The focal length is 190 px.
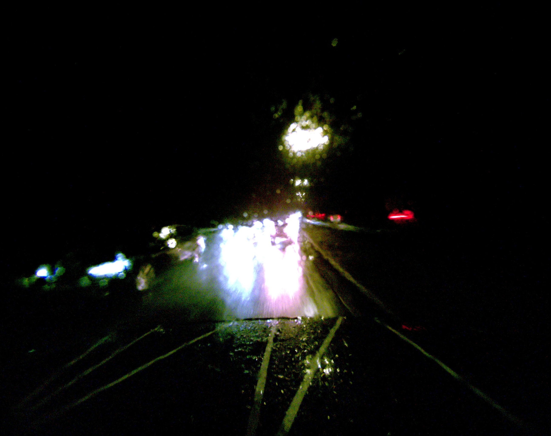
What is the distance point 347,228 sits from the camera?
1136cm

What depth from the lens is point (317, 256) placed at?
7738 mm

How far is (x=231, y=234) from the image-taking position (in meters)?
14.9

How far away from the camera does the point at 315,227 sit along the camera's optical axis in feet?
66.6

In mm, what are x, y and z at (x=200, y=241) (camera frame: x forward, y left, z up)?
(7721, 3027, -864)

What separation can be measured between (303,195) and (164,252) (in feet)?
158

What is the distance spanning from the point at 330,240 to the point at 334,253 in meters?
3.12

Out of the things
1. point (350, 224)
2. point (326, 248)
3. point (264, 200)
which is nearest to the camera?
point (326, 248)

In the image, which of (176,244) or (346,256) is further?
(346,256)

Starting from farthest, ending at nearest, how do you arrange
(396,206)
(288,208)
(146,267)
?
(396,206)
(288,208)
(146,267)

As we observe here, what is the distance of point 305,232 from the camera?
17.7m

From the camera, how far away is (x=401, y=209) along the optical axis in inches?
1082

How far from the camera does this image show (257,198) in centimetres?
7249

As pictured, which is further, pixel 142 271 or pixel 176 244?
pixel 176 244

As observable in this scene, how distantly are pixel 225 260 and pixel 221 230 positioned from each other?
77.8 feet

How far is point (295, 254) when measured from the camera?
8.43m

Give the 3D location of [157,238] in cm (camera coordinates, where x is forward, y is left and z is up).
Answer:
(549, 338, -53)

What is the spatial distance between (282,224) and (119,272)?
9.87 metres

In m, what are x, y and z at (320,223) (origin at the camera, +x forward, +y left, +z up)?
(19.33, -4.36, -0.32)

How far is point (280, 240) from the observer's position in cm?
1325

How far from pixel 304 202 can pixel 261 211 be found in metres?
24.6

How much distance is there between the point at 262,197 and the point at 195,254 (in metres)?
64.4
